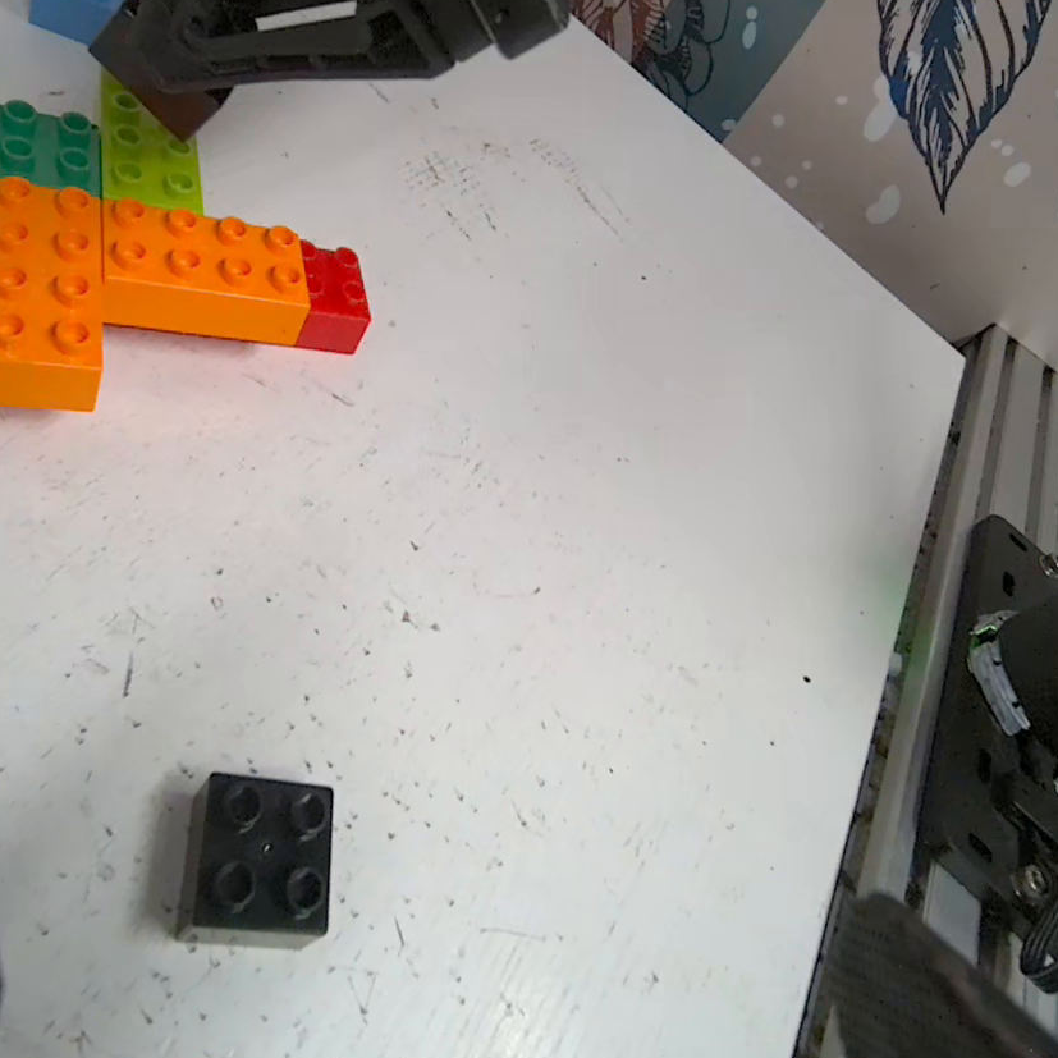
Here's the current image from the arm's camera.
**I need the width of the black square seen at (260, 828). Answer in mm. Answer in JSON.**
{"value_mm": 33}

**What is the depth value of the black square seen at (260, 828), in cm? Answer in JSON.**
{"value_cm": 20.3}

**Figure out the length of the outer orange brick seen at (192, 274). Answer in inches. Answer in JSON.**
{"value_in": 2.4}

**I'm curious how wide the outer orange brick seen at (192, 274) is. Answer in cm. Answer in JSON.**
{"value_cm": 3.5}

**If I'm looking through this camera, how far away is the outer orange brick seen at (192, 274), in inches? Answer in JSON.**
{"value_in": 10.3}

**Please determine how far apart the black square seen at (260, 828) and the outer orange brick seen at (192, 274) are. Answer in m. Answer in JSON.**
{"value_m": 0.149}

